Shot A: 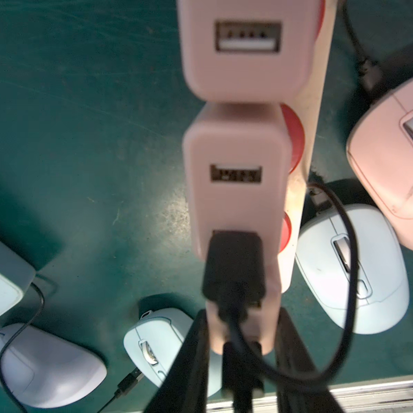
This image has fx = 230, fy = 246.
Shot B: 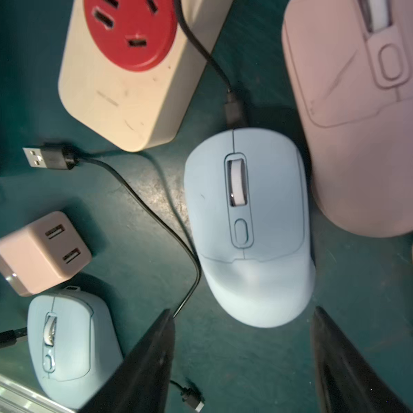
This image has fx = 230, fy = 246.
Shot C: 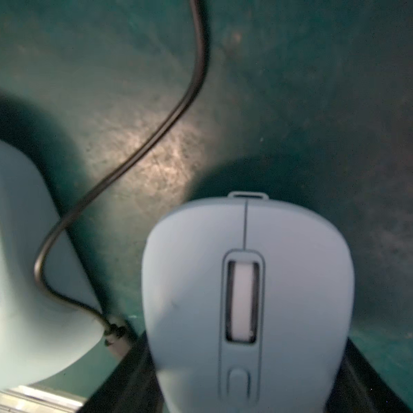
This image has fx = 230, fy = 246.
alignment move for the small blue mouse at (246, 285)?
left by 0.2 centimeters / up by 4.0 centimeters
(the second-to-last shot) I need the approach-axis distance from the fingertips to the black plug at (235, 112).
about 5.5 centimeters
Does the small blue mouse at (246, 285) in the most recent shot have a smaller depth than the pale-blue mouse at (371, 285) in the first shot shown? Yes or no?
yes
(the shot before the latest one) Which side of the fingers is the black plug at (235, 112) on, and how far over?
left by 0.6 centimeters
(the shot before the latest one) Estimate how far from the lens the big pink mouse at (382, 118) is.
about 8.1 centimeters
